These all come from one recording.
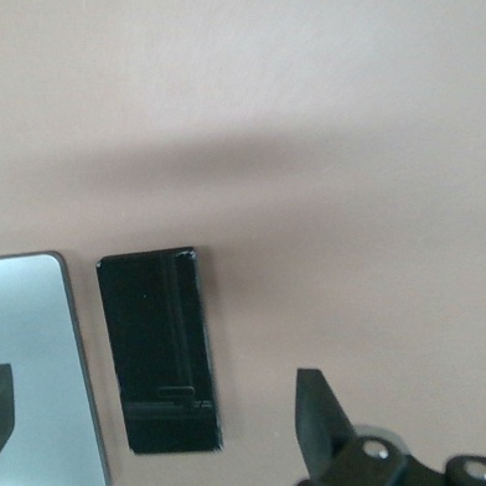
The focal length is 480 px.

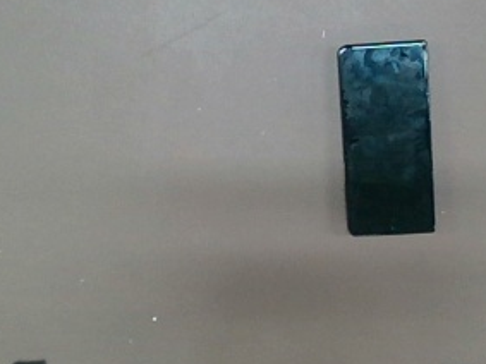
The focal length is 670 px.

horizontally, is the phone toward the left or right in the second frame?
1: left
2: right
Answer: 2: right
